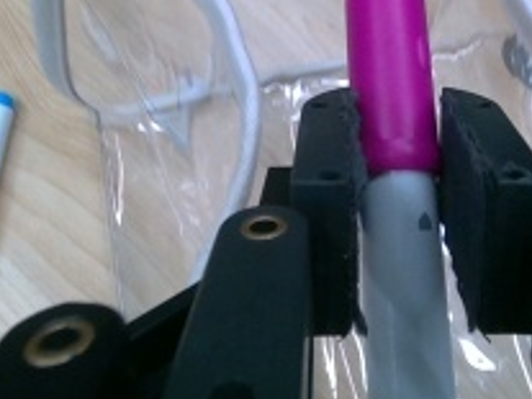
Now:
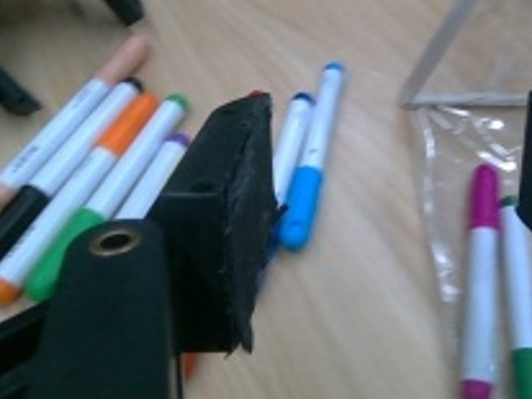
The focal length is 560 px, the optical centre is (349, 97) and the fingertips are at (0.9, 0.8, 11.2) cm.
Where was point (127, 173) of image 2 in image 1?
out of view
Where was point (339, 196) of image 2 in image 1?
[8, 272]
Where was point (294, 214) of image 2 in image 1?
out of view
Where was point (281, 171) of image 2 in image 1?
out of view
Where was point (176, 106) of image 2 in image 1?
out of view
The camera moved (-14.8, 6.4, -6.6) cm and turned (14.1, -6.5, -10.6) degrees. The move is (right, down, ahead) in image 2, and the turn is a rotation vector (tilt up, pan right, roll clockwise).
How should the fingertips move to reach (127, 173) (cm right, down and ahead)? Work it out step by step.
Same point in image 1: out of view, so can't triangulate
Depth by eye ≈ 30.1 cm
Right of the camera = (x - centre x) × depth / focal length = (127 - 349) × 30.1 / 560 = -11.9 cm
Down from the camera = (y - centre y) × depth / focal length = (173 - 97) × 30.1 / 560 = 4.1 cm
From the fingertips = (right, down, depth) - fingertips = (-11.9, 4.1, 30.1) - (0.9, 0.8, 11.2) = (-12.8, 3.3, 18.9) cm
Between the fingers? no
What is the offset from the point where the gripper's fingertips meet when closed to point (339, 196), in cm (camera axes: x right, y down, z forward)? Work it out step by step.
Same point in image 1: (8, 272)
Lens distortion: small
With the camera's turn undone = (8, 272) rotated by (-14.1, 6.5, 10.6) degrees = (23, 355)
Shift in x = 23 - 339 = -316 px
Pixels from centre = 23 - 349 = -326 px
Depth = (focal length × move right - pixels from centre × move ahead) / shift = (560 × (-14.8) - (-326) × (-6.6)) / (-316) = (-8288 - 2151.6) / (-316) = -10439.6 / (-316) = 33.0 cm
Right of the camera = (x - centre x) × depth / focal length = (339 - 349) × 33.0 / 560 = -0.6 cm
Down from the camera = (y - centre y) × depth / focal length = (196 - 97) × 33.0 / 560 = 5.8 cm
From the fingertips = (right, down, depth) - fingertips = (-0.6, 5.8, 33.0) - (0.9, 0.8, 11.2) = (-1.5, 5.0, 21.8) cm
Between the fingers? no
